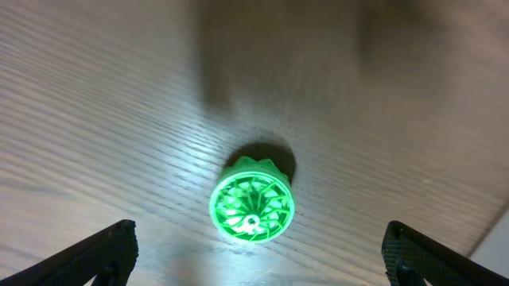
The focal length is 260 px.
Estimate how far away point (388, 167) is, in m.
0.172
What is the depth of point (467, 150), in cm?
16.9
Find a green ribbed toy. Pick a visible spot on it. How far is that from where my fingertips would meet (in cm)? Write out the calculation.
Where the fingertips would meet: at (253, 235), depth ≈ 9.5 cm
Green ribbed toy: at (252, 204), depth ≈ 14.9 cm
Ahead = object depth - fingertip depth = 14.9 - 9.5 = 5.4 cm
Right of the fingertips ≈ -0.1 cm
Down from the fingertips ≈ 0.1 cm
Straight-line distance = √(ahead² + right² + down²) = √(5.4² + (-0.1)² + 0.1²) = 5.4 cm
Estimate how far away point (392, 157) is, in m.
0.170
